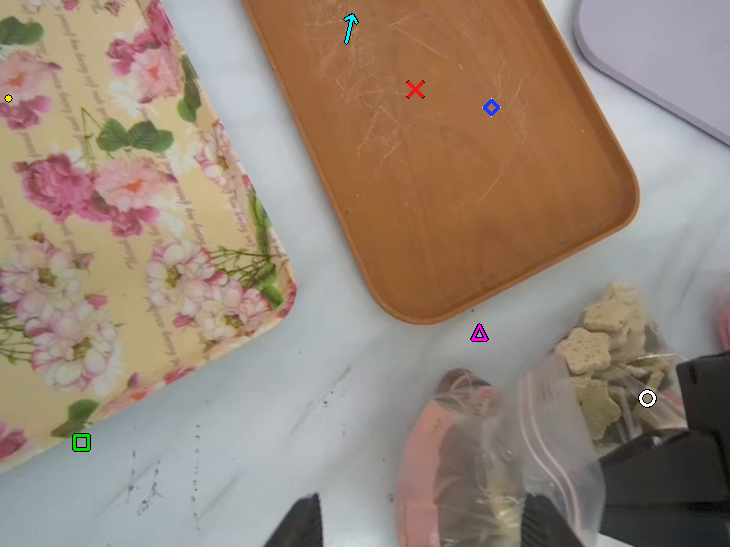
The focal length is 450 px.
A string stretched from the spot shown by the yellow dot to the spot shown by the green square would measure 6.8 inches.
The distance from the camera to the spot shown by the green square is 9.1 inches.
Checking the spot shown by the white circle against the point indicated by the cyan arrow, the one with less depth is the spot shown by the white circle.
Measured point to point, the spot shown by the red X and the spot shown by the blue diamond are 2.3 inches apart.
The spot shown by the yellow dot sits 10.3 inches from the camera.
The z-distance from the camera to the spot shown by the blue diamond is 12.3 inches.
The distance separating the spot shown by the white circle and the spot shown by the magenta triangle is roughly 4.0 inches.
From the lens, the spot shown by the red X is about 12.1 inches away.
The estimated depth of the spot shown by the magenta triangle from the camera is 10.7 inches.
